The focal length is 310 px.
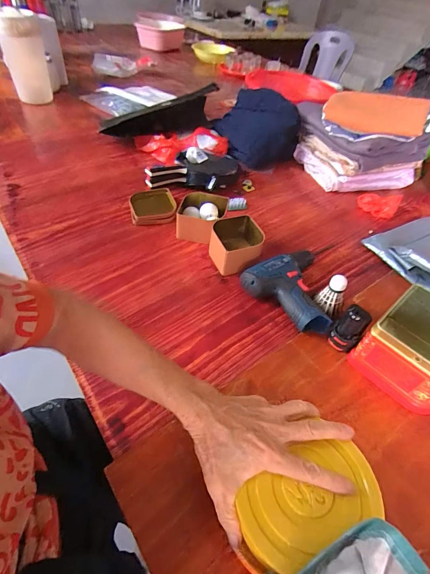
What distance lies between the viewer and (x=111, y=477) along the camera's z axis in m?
0.37

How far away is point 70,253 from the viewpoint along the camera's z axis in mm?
608

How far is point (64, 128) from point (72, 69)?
0.66 m

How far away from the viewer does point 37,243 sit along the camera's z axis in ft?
2.03

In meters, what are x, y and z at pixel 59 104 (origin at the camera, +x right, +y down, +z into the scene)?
(-0.557, -0.654, 1.107)

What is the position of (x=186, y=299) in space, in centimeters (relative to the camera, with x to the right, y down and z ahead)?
(-5.1, 2.2, 55.4)

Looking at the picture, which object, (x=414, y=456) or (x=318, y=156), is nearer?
(x=414, y=456)

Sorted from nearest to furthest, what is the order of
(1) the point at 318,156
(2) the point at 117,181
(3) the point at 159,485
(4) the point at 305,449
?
1. (4) the point at 305,449
2. (3) the point at 159,485
3. (2) the point at 117,181
4. (1) the point at 318,156

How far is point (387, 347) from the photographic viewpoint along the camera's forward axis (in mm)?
434

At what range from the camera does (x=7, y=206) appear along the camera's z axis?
68.7 cm

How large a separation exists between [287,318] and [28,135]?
3.043 feet

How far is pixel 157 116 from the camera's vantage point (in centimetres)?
92.6

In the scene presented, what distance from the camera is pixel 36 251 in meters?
0.61

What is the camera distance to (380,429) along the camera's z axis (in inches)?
16.89

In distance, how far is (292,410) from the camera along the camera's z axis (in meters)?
0.32

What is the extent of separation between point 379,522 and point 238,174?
2.519 ft

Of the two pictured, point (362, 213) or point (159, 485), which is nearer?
point (159, 485)

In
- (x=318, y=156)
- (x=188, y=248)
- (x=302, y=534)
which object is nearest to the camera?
(x=302, y=534)

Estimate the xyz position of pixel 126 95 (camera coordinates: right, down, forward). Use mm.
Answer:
(-301, -650, 1049)

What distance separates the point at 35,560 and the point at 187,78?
198.9cm

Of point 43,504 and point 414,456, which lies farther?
point 414,456

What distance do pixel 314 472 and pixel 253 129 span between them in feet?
3.07

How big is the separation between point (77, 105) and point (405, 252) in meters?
1.16
